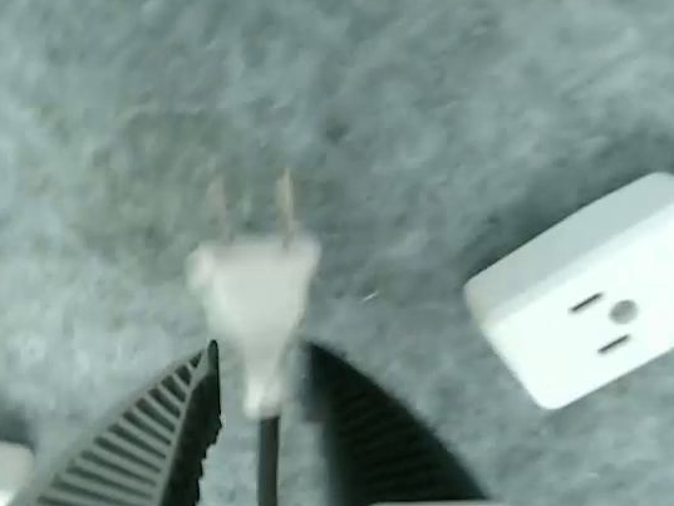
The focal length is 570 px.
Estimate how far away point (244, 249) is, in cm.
11.7
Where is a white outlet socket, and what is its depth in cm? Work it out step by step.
Pixel: (588, 295)
Edge pixels: (563, 219), (643, 363)
Size in pixels = sqrt((643 - 563)^2 + (363 - 219)^2) = 165 px
Physical size ≈ 3.4 cm
Distance from the camera = focal length * physical size / size in pixels = 570 * 3.4 / 165 = 11.7 cm
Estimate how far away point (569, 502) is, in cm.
15.8
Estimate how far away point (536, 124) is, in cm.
12.4
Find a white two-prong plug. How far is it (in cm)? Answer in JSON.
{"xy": [252, 290], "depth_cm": 11.4}
